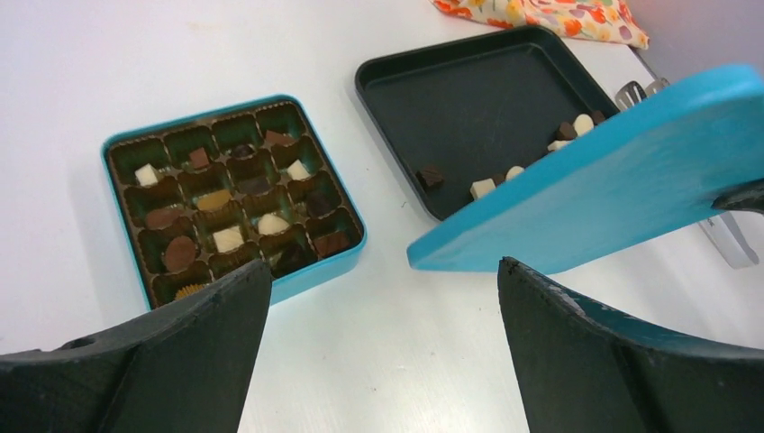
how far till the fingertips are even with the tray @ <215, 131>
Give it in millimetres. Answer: approx. 218 mm
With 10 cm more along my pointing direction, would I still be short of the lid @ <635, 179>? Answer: no
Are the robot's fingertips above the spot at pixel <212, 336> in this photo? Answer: yes
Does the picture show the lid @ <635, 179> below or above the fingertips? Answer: above
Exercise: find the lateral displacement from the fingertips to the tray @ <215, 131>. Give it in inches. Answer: left 6.3 in
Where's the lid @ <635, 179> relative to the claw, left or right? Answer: right
